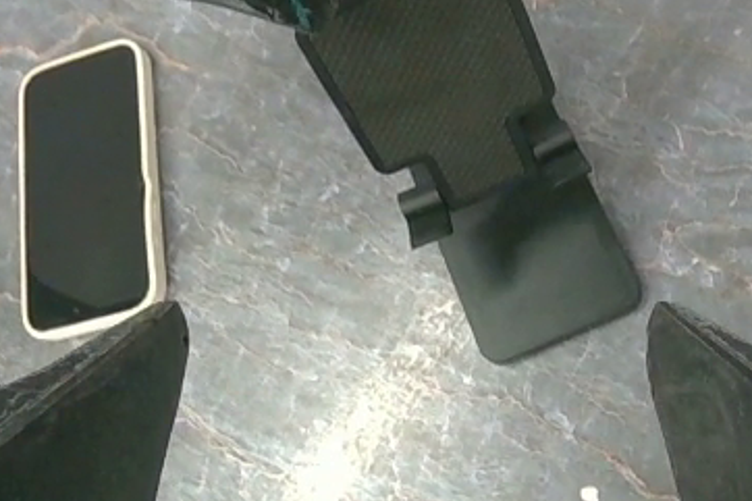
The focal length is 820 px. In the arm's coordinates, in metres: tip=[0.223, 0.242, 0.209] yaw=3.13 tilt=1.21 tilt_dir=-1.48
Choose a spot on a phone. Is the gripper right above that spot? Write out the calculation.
Phone: pixel (90, 198)
Spot straight below the gripper: (555, 413)
Offset right in the picture ≈ -0.223 m
Offset up in the picture ≈ 0.111 m
Picture right, in the arm's axes = (cos(yaw), sin(yaw)) = (cos(3.13), sin(3.13)) = (-1.000, 0.012)
Picture up, in the arm's axes = (-sin(yaw), cos(yaw)) = (-0.012, -1.000)
Move = offset right × picture right + offset up × picture up = -0.223 × (-1.000, 0.012) + 0.111 × (-0.012, -1.000) = (0.222, -0.114) m
Goal = tip + move = (0.223, 0.242) + (0.222, -0.114) = (0.445, 0.128) m
Distance to move = √(0.222² + (-0.114)²) = 0.250 m
Lined up (within 0.02 m)? 0.250 ≥ 0.02, so no
